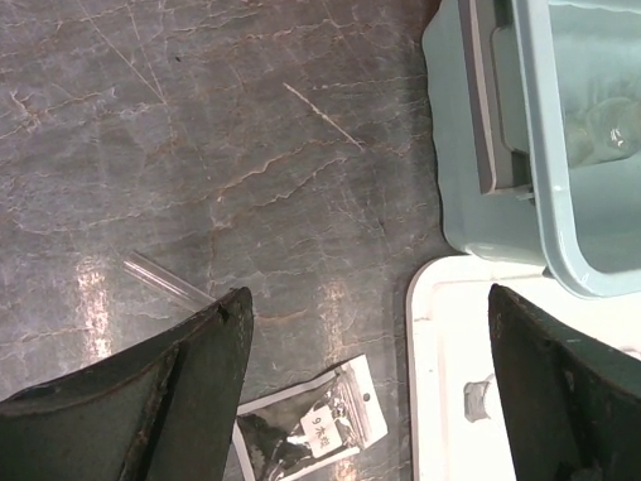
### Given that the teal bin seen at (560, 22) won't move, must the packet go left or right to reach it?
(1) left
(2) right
2

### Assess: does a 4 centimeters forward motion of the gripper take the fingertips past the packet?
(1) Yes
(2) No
1

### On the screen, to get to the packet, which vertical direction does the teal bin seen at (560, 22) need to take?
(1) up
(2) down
2

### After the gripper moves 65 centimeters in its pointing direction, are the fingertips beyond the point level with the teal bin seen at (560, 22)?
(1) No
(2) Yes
2

